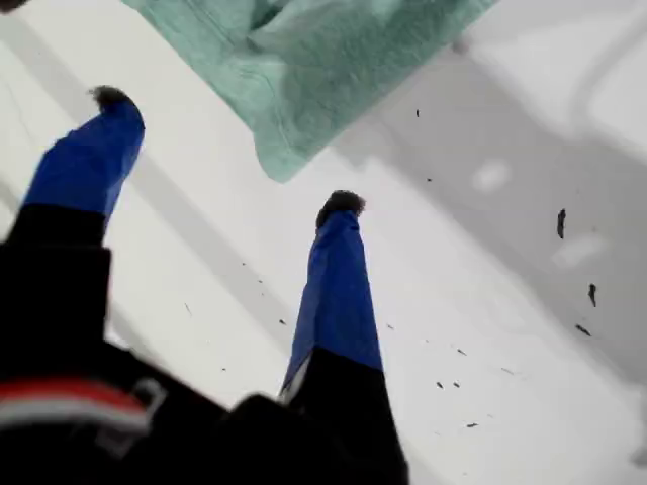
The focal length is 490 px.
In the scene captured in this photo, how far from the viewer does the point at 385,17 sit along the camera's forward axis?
16.6 centimetres

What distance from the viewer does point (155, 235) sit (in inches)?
12.18

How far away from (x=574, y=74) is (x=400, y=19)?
5.6cm

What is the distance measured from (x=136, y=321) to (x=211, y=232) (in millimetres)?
144

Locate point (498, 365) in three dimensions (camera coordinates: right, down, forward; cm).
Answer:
(7.7, 5.3, 21.4)

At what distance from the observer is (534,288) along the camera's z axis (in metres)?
0.187

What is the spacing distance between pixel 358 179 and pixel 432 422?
134mm

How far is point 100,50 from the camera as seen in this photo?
262mm

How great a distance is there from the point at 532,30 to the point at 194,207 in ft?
0.629

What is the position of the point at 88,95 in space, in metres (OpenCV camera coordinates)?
(-0.136, -0.087, 0.293)

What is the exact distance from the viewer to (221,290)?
0.305 metres

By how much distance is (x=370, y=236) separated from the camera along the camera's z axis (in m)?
0.215

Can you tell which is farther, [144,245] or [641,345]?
[144,245]

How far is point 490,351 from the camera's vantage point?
21.3 cm

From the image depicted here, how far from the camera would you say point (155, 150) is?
271mm

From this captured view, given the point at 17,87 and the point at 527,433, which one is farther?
the point at 17,87

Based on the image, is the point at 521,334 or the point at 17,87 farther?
the point at 17,87

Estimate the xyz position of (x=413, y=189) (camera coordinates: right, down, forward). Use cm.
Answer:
(3.6, -2.1, 19.2)

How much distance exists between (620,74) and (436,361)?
14.0cm

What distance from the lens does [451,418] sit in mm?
245

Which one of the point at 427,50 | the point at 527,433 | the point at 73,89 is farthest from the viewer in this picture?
the point at 73,89

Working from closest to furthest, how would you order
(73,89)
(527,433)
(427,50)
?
(427,50)
(527,433)
(73,89)

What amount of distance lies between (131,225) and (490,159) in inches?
9.10
